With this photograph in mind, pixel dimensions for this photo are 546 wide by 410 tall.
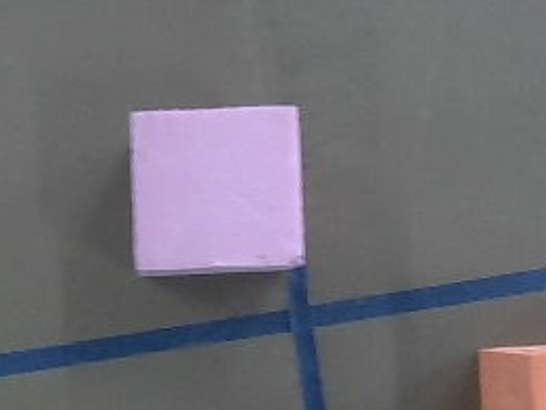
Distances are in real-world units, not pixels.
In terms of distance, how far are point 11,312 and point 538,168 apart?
9.56 inches

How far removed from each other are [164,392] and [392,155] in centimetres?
14.6

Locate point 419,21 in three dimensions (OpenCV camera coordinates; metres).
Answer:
(0.066, -0.082, 0.448)

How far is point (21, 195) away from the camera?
0.42m

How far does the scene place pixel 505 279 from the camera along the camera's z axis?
437 millimetres

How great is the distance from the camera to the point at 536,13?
0.45 m

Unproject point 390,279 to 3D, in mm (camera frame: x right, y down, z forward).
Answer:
(52, 33, 432)

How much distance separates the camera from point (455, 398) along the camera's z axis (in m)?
0.43

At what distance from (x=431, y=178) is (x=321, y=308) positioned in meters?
0.08

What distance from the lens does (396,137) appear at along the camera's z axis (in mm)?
441

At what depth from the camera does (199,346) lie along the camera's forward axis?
419 mm

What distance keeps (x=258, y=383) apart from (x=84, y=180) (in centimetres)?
11.7

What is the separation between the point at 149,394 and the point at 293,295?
3.01 inches

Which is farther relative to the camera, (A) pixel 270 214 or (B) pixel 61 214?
(B) pixel 61 214

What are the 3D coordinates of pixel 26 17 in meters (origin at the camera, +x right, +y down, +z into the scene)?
(-0.109, -0.082, 0.430)

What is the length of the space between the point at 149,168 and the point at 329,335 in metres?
0.12

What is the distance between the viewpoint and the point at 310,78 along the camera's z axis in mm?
440

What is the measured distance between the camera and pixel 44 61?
42.8 cm

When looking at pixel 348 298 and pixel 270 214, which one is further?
pixel 348 298

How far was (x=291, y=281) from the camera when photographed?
1.402 feet
